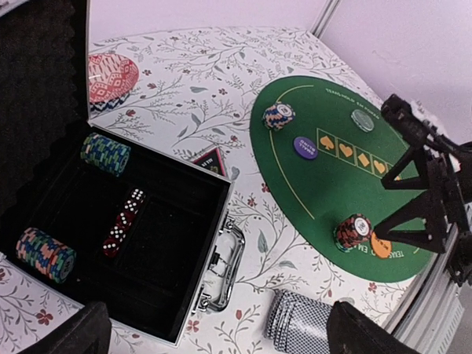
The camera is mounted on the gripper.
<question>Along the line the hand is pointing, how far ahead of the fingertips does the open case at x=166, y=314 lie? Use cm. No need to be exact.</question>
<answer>Estimated 10 cm.</answer>
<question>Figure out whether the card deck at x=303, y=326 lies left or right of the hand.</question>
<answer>Looks like right.</answer>
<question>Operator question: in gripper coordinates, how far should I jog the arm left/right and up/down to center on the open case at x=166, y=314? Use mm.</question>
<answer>Move the gripper 53 mm left and 133 mm down.</answer>
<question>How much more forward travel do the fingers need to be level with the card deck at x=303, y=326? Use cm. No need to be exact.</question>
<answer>11 cm along the approach axis.</answer>
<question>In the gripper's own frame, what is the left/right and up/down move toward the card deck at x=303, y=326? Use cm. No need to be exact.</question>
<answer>Aligning the claw with the card deck at x=303, y=326 in the gripper's frame takes 10 cm right and 17 cm down.</answer>
